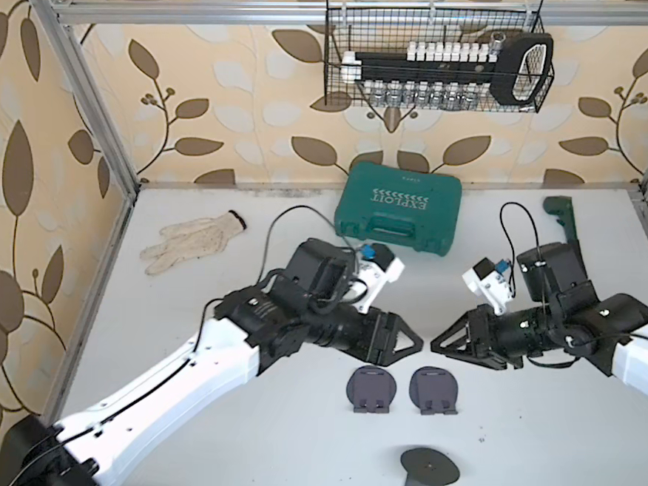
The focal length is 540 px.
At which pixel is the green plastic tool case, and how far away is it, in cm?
(375, 200), 113.5 cm
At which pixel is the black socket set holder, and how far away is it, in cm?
(433, 74), 85.5 cm
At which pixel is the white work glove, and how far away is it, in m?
(198, 237), 1.127 m
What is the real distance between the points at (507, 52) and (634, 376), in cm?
50.7
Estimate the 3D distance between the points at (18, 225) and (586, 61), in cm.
103.1
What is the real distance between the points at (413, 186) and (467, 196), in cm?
13.6
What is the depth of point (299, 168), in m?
1.229
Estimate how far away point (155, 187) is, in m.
1.246
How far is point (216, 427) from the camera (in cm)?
116.9
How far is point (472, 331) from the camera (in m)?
0.702
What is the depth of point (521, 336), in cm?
67.7
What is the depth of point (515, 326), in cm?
68.4
